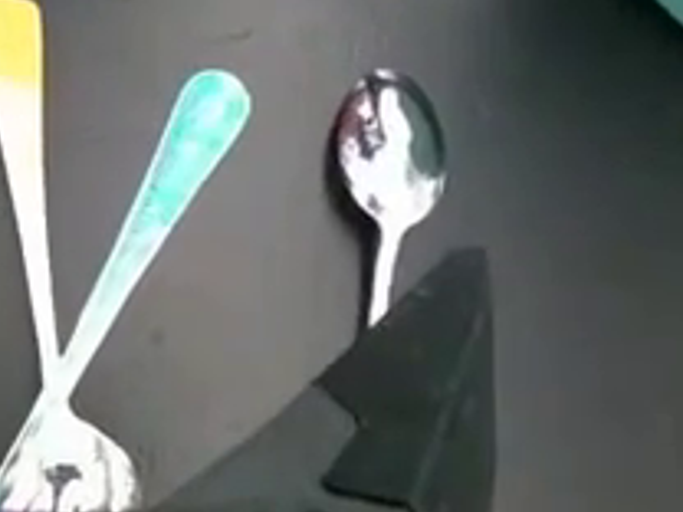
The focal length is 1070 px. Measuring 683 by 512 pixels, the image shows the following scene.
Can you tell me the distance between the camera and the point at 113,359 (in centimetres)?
30.3

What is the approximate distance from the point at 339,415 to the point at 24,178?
24.5 cm

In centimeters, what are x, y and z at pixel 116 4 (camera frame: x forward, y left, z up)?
(31.8, 6.5, 7.4)

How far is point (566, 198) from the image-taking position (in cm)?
35.0

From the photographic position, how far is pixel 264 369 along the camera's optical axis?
31.4 cm

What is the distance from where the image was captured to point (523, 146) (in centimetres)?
34.9

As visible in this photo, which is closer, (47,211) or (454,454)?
(454,454)

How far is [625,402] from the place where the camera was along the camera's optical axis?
1.128 feet

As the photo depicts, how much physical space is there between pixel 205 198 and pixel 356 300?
0.176ft

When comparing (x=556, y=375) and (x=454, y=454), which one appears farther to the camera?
(x=556, y=375)

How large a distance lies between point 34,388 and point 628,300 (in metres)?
0.18

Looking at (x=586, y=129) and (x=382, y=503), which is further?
(x=586, y=129)

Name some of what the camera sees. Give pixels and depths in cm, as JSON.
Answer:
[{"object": "silver spoon", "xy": [382, 159], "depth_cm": 33.1}]

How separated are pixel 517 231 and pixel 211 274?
0.10 m

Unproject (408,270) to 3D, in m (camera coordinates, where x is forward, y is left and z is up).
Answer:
(0.330, -0.022, -0.004)

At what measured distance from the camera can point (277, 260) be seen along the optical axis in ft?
1.05

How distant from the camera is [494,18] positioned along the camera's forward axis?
1.160ft

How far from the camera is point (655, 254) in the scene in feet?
1.17
